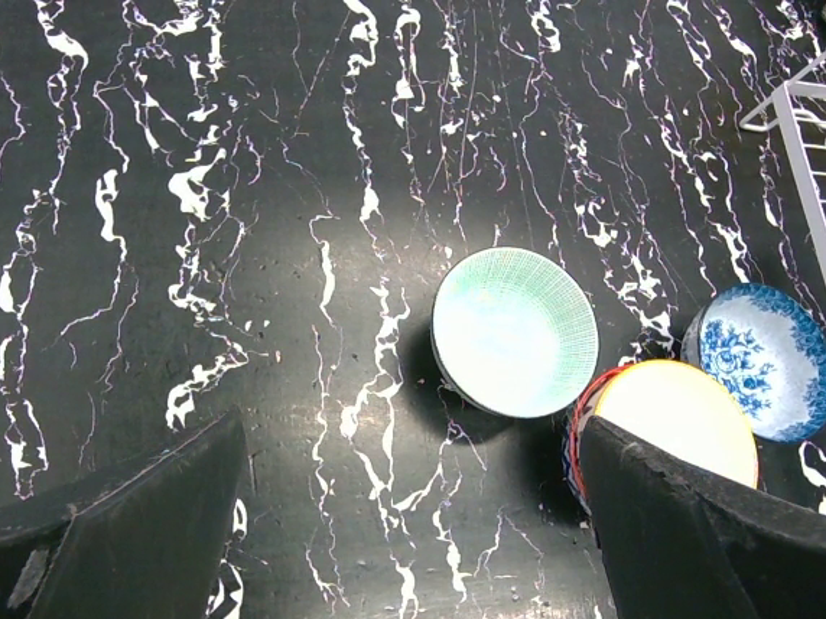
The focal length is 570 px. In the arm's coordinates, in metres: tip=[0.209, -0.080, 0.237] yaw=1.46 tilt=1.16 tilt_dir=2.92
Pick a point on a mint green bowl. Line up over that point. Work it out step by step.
Mint green bowl: at (511, 328)
Where the gripper would land: (326, 474)
Offset right in the picture ≈ 0.117 m
Offset up in the picture ≈ 0.098 m
Picture right, in the arm's axes = (cos(yaw), sin(yaw)) = (cos(1.46), sin(1.46)) = (0.111, 0.994)
Picture up, in the arm's axes = (-sin(yaw), cos(yaw)) = (-0.994, 0.111)
Move = offset right × picture right + offset up × picture up = 0.117 × (0.111, 0.994) + 0.098 × (-0.994, 0.111) = (-0.084, 0.127) m
Target = tip + move = (0.209, -0.080) + (-0.084, 0.127) = (0.125, 0.047) m
Length of the move = √((-0.084)² + 0.127²) = 0.152 m
Lined up to begin with (within 0.02 m)? 0.152 ≥ 0.02, so no
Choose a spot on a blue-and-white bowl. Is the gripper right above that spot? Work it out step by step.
Blue-and-white bowl: at (755, 339)
Where the gripper would land: (326, 474)
Offset right in the picture ≈ 0.328 m
Offset up in the picture ≈ 0.108 m
Picture right, in the arm's axes = (cos(yaw), sin(yaw)) = (cos(1.46), sin(1.46)) = (0.111, 0.994)
Picture up, in the arm's axes = (-sin(yaw), cos(yaw)) = (-0.994, 0.111)
Move = offset right × picture right + offset up × picture up = 0.328 × (0.111, 0.994) + 0.108 × (-0.994, 0.111) = (-0.071, 0.338) m
Target = tip + move = (0.209, -0.080) + (-0.071, 0.338) = (0.138, 0.258) m
Length of the move = √((-0.071)² + 0.338²) = 0.345 m
Lined up (within 0.02 m)? 0.345 ≥ 0.02, so no
